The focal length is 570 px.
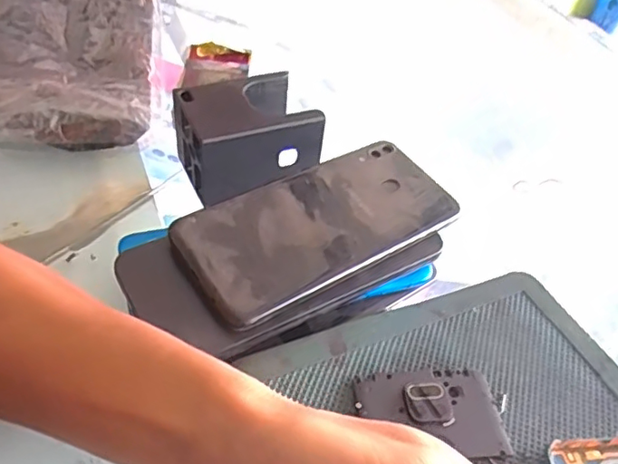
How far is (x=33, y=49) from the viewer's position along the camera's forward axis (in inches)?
17.00

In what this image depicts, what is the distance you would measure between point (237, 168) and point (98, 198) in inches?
3.59

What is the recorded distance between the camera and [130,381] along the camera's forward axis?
209mm

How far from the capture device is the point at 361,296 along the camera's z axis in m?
0.304

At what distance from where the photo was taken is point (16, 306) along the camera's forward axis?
0.229m

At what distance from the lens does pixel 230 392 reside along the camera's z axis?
19.2cm

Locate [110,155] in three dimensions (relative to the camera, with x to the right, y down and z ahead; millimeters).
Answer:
(-134, -52, 385)

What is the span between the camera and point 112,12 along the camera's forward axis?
484 mm

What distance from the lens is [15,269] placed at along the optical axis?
24.2 centimetres

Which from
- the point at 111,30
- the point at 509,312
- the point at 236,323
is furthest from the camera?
the point at 111,30

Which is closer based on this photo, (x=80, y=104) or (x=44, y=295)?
(x=44, y=295)

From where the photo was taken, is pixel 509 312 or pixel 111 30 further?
pixel 111 30

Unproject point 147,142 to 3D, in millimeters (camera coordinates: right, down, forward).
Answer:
(-163, -90, 576)

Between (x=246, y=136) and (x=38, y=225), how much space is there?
0.446 feet

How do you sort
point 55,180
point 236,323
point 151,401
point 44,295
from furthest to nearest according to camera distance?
point 55,180 → point 236,323 → point 44,295 → point 151,401

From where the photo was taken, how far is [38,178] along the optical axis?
14.55 inches

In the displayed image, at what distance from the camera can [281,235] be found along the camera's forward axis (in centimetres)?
29.5

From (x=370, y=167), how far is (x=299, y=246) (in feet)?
0.249

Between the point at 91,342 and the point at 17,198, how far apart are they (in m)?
0.177

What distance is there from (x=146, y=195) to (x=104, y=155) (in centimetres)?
4.9

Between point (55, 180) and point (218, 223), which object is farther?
point (55, 180)

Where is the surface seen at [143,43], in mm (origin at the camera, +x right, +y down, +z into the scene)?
(-134, -152, 463)

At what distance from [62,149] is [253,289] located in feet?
0.637
